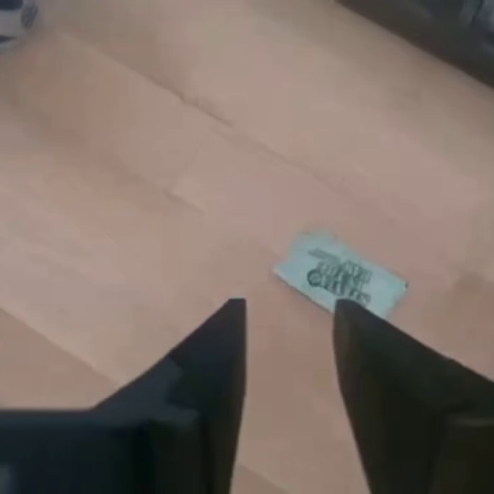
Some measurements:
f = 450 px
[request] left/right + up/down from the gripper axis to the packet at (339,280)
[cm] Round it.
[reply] right 4 cm / down 4 cm
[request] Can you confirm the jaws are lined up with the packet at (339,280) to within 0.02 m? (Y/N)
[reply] N
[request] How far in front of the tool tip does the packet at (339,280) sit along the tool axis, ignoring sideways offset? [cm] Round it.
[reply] ~11 cm
